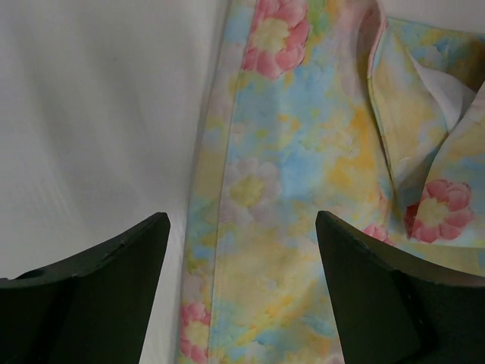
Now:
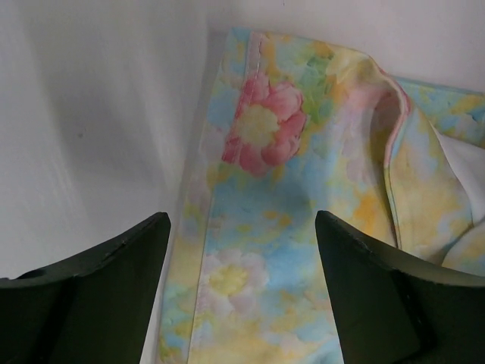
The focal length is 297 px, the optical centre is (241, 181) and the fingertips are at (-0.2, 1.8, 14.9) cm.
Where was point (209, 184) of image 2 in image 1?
[231, 92]
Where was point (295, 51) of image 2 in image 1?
out of view
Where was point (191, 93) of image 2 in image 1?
[210, 18]
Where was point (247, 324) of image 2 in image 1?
[266, 231]
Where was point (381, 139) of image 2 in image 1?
[366, 58]
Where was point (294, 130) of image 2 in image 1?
[300, 37]
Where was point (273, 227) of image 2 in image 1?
[286, 131]
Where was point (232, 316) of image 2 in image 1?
[252, 225]
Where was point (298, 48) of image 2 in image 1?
out of view
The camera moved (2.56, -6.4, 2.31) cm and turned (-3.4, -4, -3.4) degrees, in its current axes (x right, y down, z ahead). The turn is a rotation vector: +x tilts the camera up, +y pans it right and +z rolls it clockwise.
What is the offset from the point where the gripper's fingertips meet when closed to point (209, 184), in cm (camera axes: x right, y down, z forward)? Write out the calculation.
Match in image 1: (231, 92)
Lens distortion: small
Corrected for the turn = (231, 92) rotated by (3.4, 4, 3.4) degrees = (258, 73)
Parallax in y = 73 - 184 = -111 px
Pixels from centre = 73 - 181 = -108 px
Depth = (focal length × move down - pixels from centre × move ahead) / parallax = (297 × (-6.4) - (-108) × 2.31) / (-111) = (-1900.8 - (-249.48)) / (-111) = -1651.32 / (-111) = 14.9 cm
Right of the camera = (x - centre x) × depth / focal length = (209 - 241) × 14.9 / 297 = -1.6 cm
Down from the camera = (y - centre y) × depth / focal length = (184 - 181) × 14.9 / 297 = 0.2 cm
Offset = (right, down, depth) - fingertips = (-1.6, 0.2, 14.9) - (-0.2, 1.8, 14.9) = (-1.4, -1.6, 0.0) cm
Is that point where the fingertips would close? maybe
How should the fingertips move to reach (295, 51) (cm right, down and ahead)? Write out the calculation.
Match in image 1: out of view, so can't triangulate
Depth ≈ 14.4 cm
Right of the camera = (x - centre x) × depth / focal length = (295 - 241) × 14.4 / 297 = 2.6 cm
Down from the camera = (y - centre y) × depth / focal length = (51 - 181) × 14.4 / 297 = -6.3 cm
Offset = (right, down, depth) - fingertips = (2.6, -6.3, 14.4) - (-0.2, 1.8, 14.9) = (2.8, -8.1, -0.5) cm
Is that point where the fingertips would close? no
